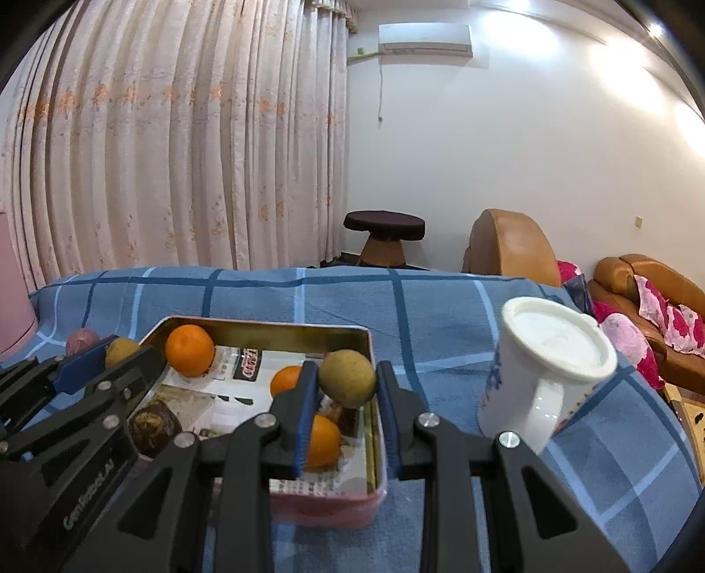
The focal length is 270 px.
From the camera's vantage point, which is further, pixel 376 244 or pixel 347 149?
pixel 347 149

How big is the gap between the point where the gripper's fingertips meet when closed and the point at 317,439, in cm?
5.2

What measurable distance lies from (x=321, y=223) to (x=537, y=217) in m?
1.89

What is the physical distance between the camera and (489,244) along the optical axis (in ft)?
3.72

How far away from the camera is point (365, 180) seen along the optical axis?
2.33 meters

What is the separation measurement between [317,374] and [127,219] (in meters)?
1.21

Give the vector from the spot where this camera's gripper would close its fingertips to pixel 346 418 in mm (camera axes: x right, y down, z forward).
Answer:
(1, 41, 40)

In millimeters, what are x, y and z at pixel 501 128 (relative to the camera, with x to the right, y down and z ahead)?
(1296, -1429, 1599)

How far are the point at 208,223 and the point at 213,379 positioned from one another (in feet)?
4.09

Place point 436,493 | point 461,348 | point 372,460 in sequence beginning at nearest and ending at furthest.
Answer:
point 436,493 → point 372,460 → point 461,348

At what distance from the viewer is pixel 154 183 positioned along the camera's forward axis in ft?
2.92

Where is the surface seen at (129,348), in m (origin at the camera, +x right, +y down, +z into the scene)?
(-0.116, 0.025, 0.110)

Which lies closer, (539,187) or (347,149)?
(539,187)

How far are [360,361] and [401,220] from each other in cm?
201.4

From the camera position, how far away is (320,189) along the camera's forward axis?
2058 mm

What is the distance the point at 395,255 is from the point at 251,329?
1.91 meters

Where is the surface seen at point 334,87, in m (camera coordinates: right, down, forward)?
(-0.081, -1.793, 1.744)

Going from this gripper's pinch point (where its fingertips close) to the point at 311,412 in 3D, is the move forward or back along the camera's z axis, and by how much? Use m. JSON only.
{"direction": "back", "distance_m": 0.036}

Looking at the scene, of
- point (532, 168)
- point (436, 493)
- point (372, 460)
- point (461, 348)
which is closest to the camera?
point (436, 493)

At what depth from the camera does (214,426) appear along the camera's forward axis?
0.18 m

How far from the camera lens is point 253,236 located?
60.35 inches

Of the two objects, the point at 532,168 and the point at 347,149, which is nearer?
the point at 532,168

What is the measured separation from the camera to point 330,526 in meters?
0.11

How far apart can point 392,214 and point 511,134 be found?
1295mm

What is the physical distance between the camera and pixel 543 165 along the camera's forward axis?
5.153 ft

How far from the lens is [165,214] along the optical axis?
0.98 metres

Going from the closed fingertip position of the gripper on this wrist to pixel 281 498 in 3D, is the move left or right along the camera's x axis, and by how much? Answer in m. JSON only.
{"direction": "left", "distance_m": 0.030}
